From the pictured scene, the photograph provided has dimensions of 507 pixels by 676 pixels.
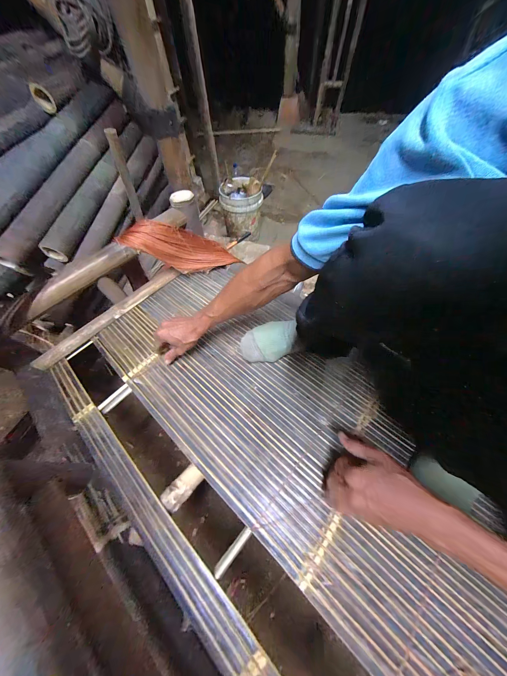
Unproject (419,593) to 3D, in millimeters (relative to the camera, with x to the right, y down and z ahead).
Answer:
(252, 388, 326)

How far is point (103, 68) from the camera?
83.4 cm

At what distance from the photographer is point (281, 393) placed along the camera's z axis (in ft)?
1.646

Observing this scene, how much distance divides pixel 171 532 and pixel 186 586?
0.241 ft

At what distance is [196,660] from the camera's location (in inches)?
11.32

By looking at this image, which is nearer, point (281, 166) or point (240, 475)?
point (240, 475)

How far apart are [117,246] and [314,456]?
74.0 centimetres

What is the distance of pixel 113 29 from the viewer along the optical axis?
29.20 inches

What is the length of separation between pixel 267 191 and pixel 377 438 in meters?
2.273

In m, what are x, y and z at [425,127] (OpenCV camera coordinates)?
(0.127, -0.155, 0.159)

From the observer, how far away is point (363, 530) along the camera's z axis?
367 mm

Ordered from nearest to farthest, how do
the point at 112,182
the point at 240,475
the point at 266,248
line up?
the point at 240,475 → the point at 112,182 → the point at 266,248

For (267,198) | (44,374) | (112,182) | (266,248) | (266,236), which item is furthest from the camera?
(267,198)

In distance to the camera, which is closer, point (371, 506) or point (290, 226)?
point (371, 506)

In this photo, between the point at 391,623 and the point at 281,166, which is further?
the point at 281,166

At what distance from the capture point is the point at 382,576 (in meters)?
0.336

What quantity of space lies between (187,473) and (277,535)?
20.0 cm

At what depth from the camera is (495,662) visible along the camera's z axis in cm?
29.1

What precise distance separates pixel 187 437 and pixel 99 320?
45.5 cm

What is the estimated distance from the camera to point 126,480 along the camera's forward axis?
0.423 m

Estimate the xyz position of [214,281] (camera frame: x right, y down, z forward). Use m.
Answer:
(-0.131, -0.192, 0.728)

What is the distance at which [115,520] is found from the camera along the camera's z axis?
385 millimetres

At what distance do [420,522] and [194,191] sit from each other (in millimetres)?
1607
